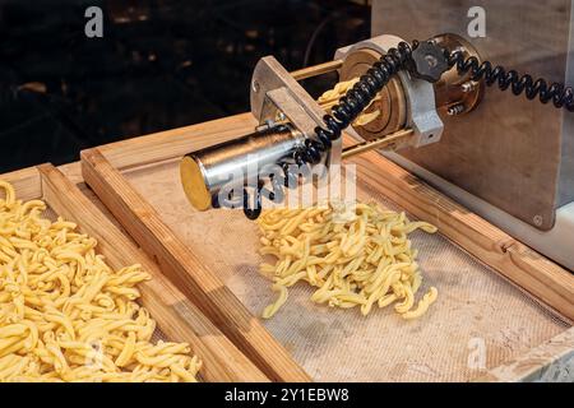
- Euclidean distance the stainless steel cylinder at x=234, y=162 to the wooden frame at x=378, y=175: 0.4 meters
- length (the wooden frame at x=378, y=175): 0.7 meters
